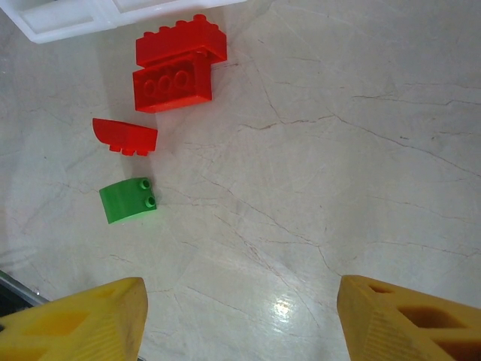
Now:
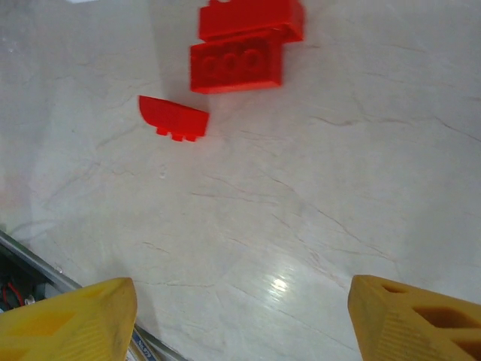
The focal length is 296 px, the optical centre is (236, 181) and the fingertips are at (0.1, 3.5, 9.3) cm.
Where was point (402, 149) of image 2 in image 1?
[312, 145]
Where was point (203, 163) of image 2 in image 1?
[155, 175]
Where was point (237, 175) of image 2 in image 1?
[183, 183]
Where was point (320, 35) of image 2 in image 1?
[239, 55]
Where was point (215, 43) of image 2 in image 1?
[152, 68]
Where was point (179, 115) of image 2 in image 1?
[129, 132]
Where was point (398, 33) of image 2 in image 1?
[298, 47]
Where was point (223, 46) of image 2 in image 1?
[159, 70]
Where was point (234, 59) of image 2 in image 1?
[168, 80]
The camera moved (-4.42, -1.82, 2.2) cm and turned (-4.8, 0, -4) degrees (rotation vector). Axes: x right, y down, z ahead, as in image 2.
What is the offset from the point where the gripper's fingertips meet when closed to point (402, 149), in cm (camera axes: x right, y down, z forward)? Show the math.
In image 1: (312, 145)
Lens distortion: small
With the camera's turn undone = (312, 145) rotated by (4.8, 0, 4) degrees = (316, 125)
Shift in x = 316 - 402 = -86 px
Pixels from centre = 316 - 236 = 80 px
Depth = (focal length * move right - pixels from centre * move ahead) / shift = (296 * (-4.42) - 80 * 2.2) / (-86) = (-1308.32 - 176) / (-86) = -1484.32 / (-86) = 17.3 cm
Right of the camera = (x - centre x) * depth / focal length = (402 - 236) * 17.3 / 296 = 9.7 cm
Down from the camera = (y - centre y) * depth / focal length = (149 - 181) * 17.3 / 296 = -1.9 cm
From the fingertips = (right, down, depth) - fingertips = (9.7, -1.9, 17.3) - (0.1, 3.5, 9.3) = (9.6, -5.4, 8.0) cm
Between the fingers? no
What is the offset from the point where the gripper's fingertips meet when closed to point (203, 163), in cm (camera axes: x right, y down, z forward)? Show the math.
In image 1: (155, 175)
Lens distortion: small
With the camera's turn undone = (155, 175) rotated by (4.8, 0, 4) degrees = (156, 144)
Shift in x = 156 - 203 = -47 px
Pixels from centre = 156 - 236 = -80 px
Depth = (focal length * move right - pixels from centre * move ahead) / shift = (296 * (-4.42) - (-80) * 2.2) / (-47) = (-1308.32 - (-176)) / (-47) = -1132.32 / (-47) = 24.1 cm
Right of the camera = (x - centre x) * depth / focal length = (203 - 236) * 24.1 / 296 = -2.7 cm
Down from the camera = (y - centre y) * depth / focal length = (163 - 181) * 24.1 / 296 = -1.5 cm
From the fingertips = (right, down, depth) - fingertips = (-2.7, -1.5, 24.1) - (0.1, 3.5, 9.3) = (-2.8, -5.0, 14.8) cm
Between the fingers? no
